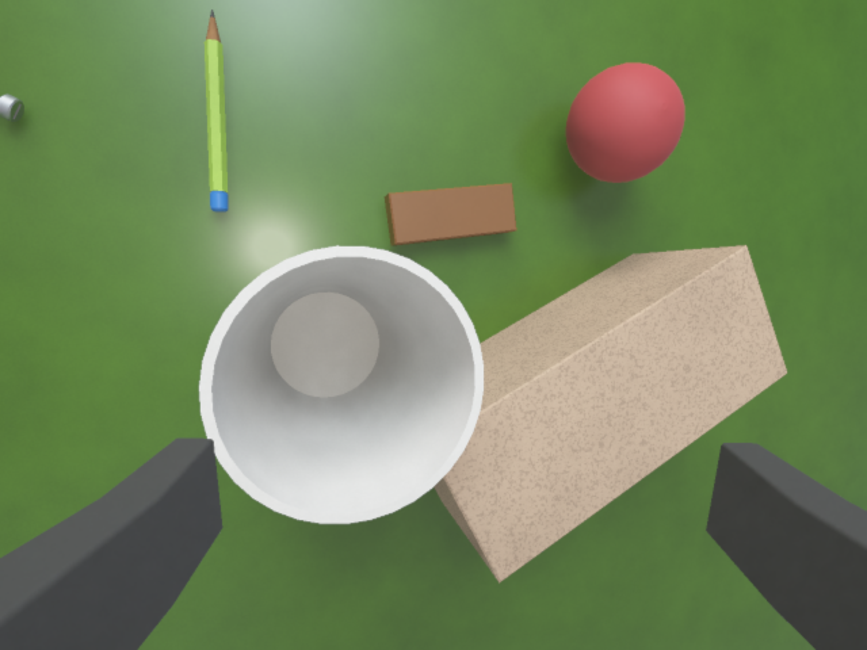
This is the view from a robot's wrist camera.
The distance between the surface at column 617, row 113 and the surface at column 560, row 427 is 5.8 inches.
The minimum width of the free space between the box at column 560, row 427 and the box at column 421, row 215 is 1.8 inches.
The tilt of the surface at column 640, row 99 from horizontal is 24°.
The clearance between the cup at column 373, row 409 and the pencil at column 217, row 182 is 1.8 inches.
